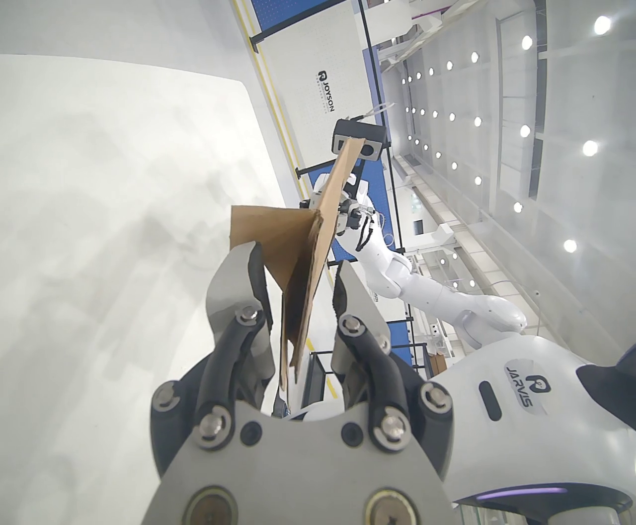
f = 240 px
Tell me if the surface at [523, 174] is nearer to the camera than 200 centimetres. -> No.
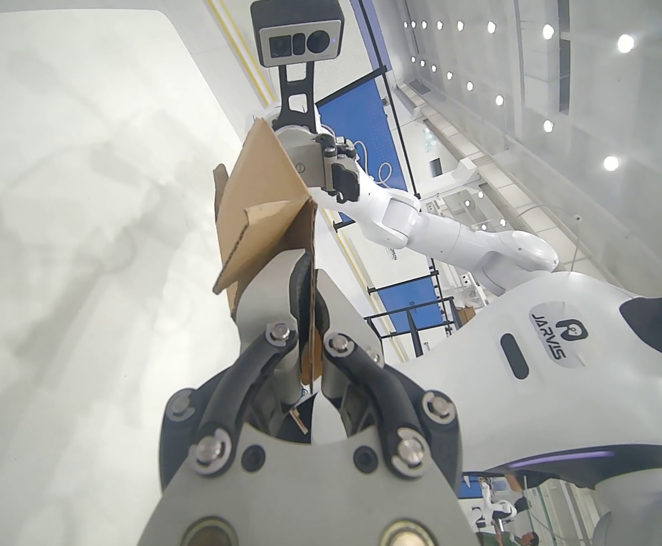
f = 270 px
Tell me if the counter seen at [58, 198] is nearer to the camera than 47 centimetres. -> Yes.
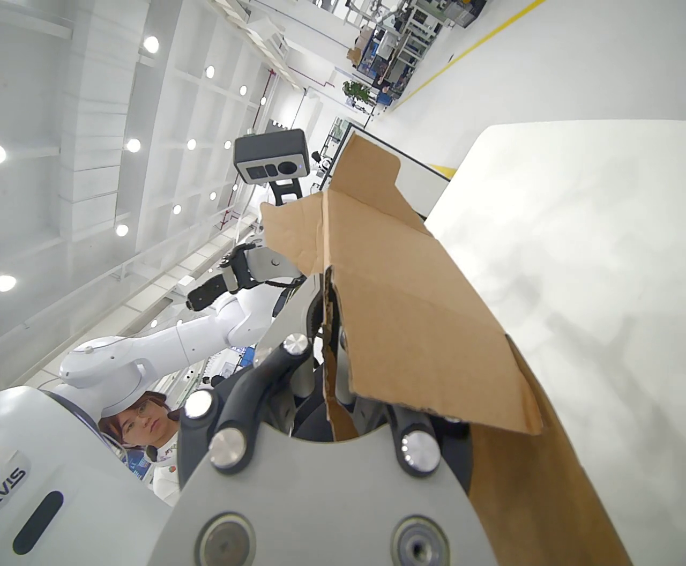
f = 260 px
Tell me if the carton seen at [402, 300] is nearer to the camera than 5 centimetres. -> No.
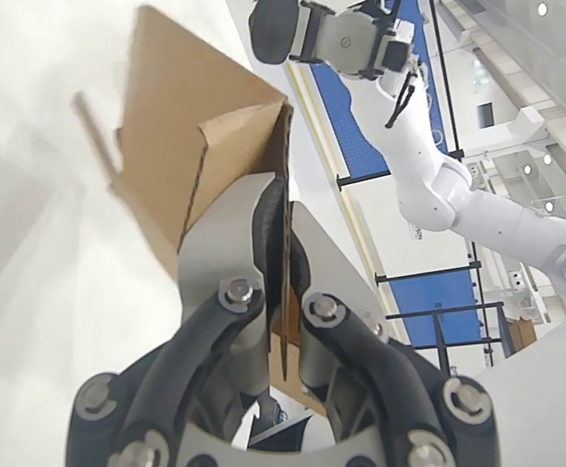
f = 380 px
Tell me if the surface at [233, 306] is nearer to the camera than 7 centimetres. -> No.
